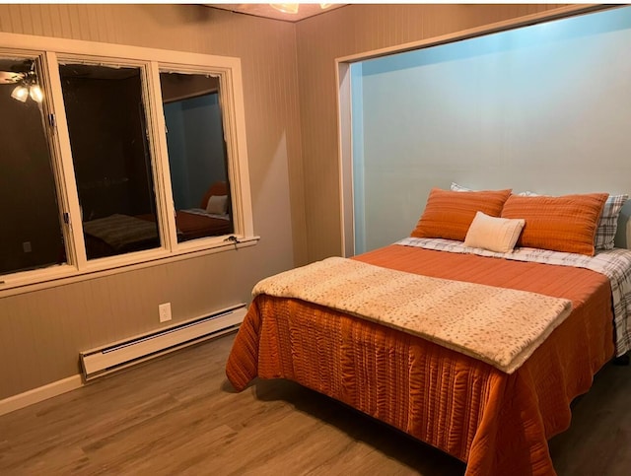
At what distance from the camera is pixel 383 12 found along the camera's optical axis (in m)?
3.19

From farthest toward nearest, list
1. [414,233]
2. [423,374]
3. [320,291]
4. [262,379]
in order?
[414,233], [262,379], [320,291], [423,374]

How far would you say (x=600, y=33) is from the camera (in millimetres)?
2705

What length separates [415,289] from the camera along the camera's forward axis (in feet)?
7.20

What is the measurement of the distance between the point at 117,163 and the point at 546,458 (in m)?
2.85

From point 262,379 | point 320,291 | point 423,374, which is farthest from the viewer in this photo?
point 262,379

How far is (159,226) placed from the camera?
3.21m

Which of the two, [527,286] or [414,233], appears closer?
[527,286]

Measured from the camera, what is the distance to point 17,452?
2217 mm

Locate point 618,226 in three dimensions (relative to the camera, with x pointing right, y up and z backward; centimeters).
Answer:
(189, 7, -282)

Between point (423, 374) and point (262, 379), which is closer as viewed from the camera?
point (423, 374)

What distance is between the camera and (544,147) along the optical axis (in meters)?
3.05

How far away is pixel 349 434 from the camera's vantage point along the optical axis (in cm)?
223

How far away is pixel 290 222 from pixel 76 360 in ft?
6.32

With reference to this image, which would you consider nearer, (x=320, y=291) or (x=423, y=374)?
(x=423, y=374)

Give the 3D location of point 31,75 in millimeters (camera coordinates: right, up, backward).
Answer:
(-1620, 927, -2578)

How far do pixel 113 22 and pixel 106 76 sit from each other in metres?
0.33

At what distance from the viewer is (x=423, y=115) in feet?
12.0

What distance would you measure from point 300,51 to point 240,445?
3023 mm

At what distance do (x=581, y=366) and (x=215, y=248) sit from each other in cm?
246

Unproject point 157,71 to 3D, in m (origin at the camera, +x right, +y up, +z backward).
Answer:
(-1.05, 1.11, -3.00)

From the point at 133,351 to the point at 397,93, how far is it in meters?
2.83

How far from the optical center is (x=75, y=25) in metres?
2.63
